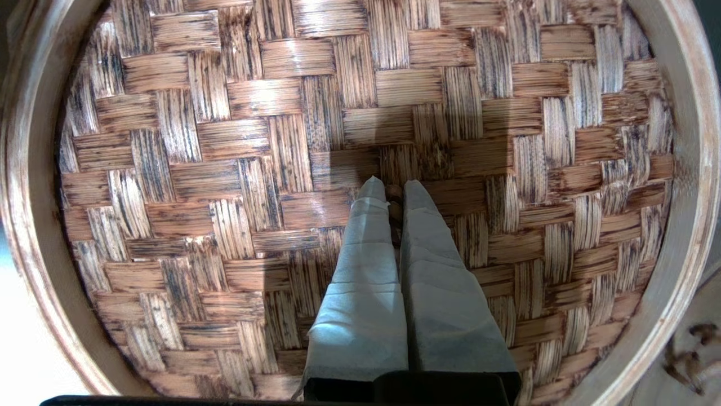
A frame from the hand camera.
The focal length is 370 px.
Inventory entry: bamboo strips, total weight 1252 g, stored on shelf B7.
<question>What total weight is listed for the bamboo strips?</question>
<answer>The listed total weight is 1252 g.</answer>
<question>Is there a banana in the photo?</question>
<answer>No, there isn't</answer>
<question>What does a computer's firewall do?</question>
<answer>It monitors network traffic and blocks connections that break its security rules.</answer>
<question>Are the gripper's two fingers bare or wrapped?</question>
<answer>Wrapped in pale material</answer>
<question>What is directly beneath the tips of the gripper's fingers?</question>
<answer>A woven brown surface</answer>
<question>Not the pixel distance, the real one: how far is pixel (76, 114) from pixel (559, 29) (centimeters)? Return JSON.</question>
<answer>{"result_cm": 17.6}</answer>
